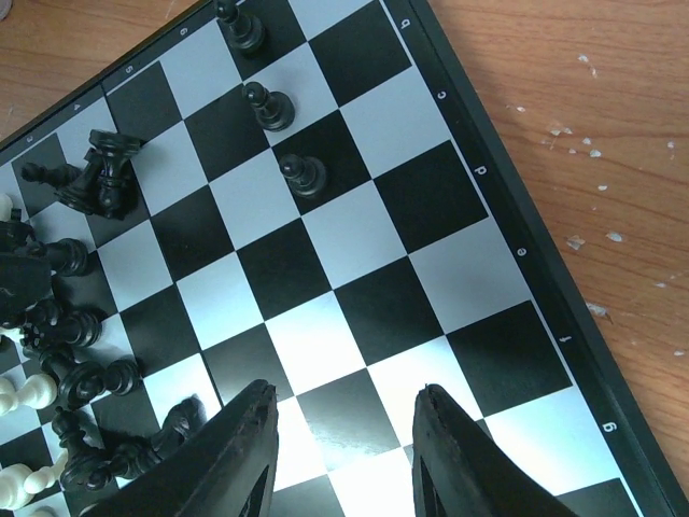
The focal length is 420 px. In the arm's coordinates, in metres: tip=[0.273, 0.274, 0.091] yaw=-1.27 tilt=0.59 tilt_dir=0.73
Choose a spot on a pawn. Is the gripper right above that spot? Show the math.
Pawn: at (273, 108)
Spot straight below the gripper: (396, 352)
Gap right in the picture: about -0.044 m
Gap up in the picture: about 0.092 m
Picture right, in the arm's axes = (cos(yaw), sin(yaw)) = (cos(-1.27), sin(-1.27)) = (0.296, -0.955)
Picture up, in the arm's axes = (-sin(yaw), cos(yaw)) = (0.955, 0.296)
Move = gap right * picture right + gap up * picture up = -0.044 * (0.296, -0.955) + 0.092 * (0.955, 0.296) = (0.075, 0.069) m
Goal = tip + move = (0.273, 0.274) + (0.075, 0.069) = (0.348, 0.343) m
Length of the move = sqrt(0.075^2 + 0.069^2) = 0.102 m
Lined up (within 0.02 m)? 0.102 >= 0.02, so no
